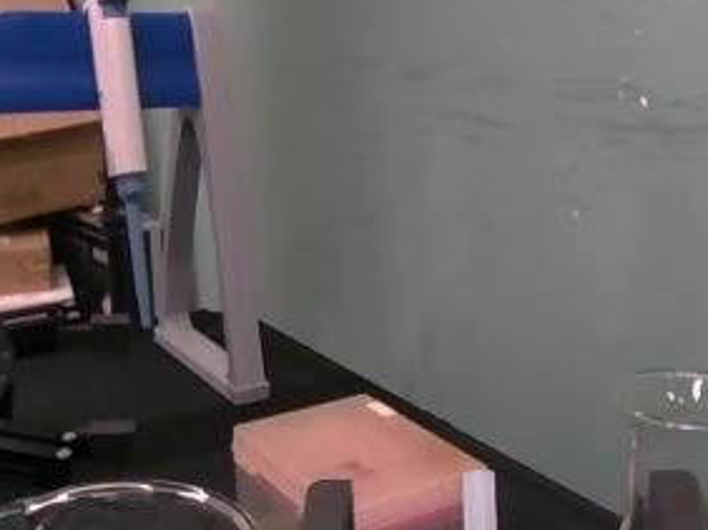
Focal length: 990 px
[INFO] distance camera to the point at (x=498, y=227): 1.029 meters
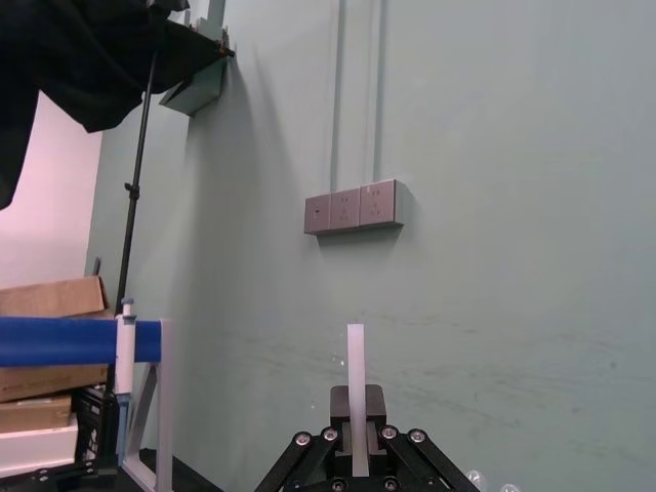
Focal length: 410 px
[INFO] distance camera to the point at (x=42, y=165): 2.320 meters
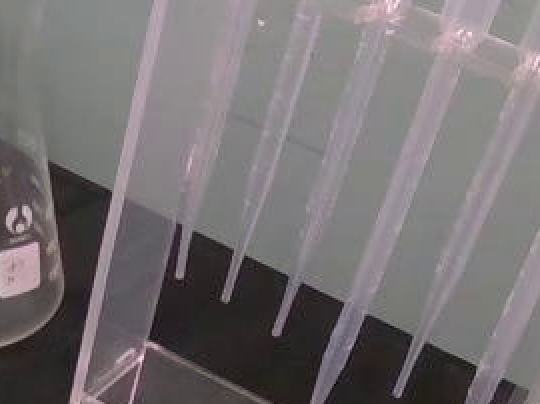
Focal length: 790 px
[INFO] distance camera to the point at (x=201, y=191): 0.286 meters
